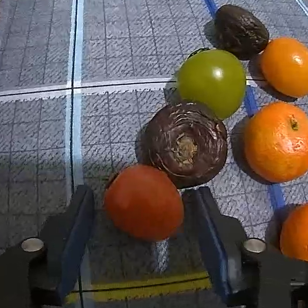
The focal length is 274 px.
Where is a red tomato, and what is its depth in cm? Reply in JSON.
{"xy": [144, 203], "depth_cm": 9.9}
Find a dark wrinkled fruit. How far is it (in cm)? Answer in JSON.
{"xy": [186, 144], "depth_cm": 11.8}
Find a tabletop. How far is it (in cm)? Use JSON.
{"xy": [34, 51], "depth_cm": 16.8}
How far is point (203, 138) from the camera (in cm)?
11.7
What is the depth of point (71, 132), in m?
0.14
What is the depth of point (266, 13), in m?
0.20
